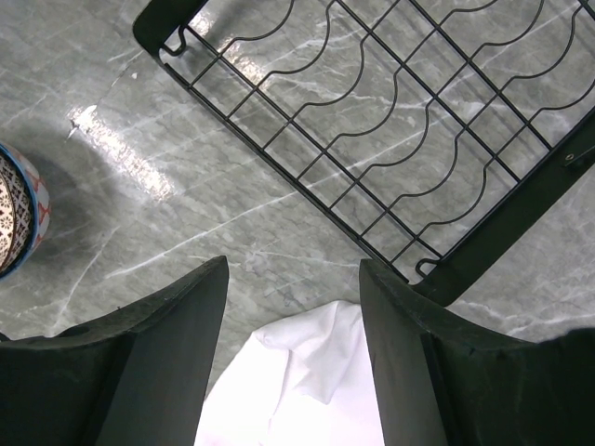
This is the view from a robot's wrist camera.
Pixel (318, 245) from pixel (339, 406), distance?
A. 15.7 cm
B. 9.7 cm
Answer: A. 15.7 cm
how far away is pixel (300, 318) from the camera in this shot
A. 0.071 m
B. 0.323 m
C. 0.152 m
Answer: B. 0.323 m
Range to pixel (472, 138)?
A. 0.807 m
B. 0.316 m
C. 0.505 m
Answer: B. 0.316 m
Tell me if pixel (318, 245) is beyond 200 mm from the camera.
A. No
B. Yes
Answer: B. Yes
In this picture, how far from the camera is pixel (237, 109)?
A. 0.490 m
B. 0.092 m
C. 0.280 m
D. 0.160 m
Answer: C. 0.280 m
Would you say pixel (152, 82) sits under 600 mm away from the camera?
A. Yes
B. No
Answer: A. Yes
